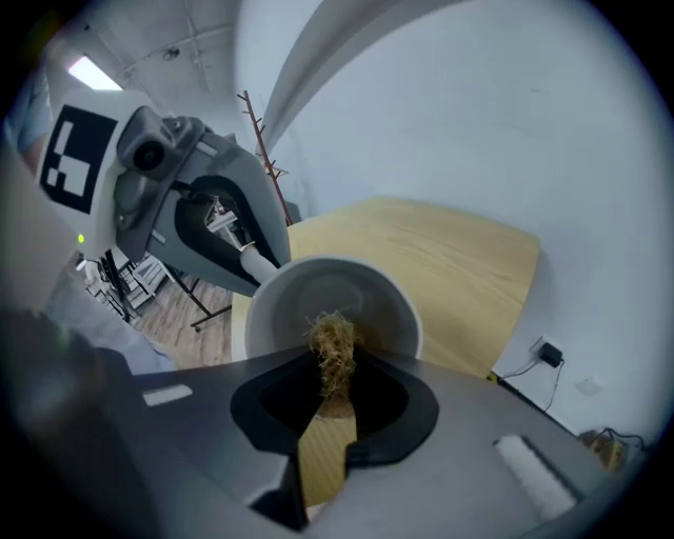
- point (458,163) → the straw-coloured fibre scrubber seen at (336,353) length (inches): 20.4
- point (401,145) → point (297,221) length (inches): 77.8
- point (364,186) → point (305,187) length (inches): 32.7
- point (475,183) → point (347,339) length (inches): 19.5
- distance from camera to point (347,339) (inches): 3.7
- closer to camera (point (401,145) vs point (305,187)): point (401,145)
